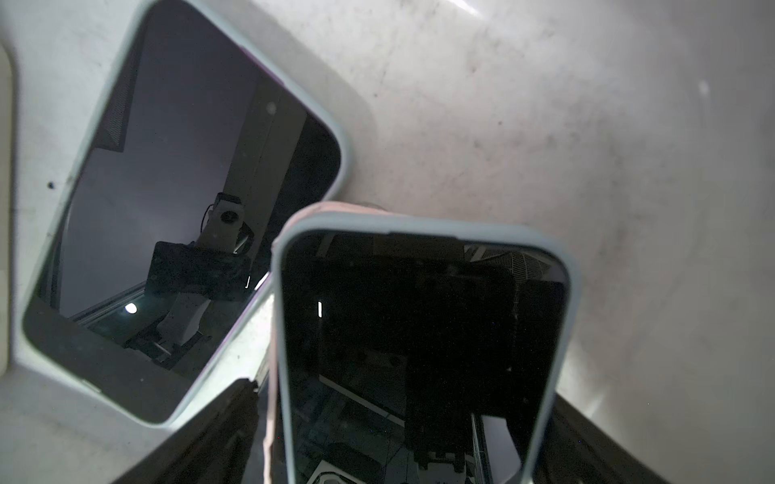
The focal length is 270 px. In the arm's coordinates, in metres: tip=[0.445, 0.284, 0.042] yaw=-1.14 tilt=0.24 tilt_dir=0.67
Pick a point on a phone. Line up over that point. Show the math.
Phone: at (216, 150)
Spot straight below the gripper: (386, 364)
Gap right in the image ≈ -0.058 m
Gap up in the image ≈ 0.076 m
Image right, in the arm's axes = (cos(yaw), sin(yaw)) = (cos(-1.14), sin(-1.14)) = (0.418, -0.909)
Image up, in the arm's axes = (-sin(yaw), cos(yaw)) = (0.909, 0.418)
Move = gap right · image right + gap up · image up = -0.058 · (0.418, -0.909) + 0.076 · (0.909, 0.418) = (0.045, 0.084) m
New position = tip + move = (0.445, 0.284) + (0.045, 0.084) = (0.490, 0.368) m
Distance to move = √(0.045² + 0.084²) = 0.095 m
Lined up already (within 0.02 m)? 0.095 ≥ 0.02, so no
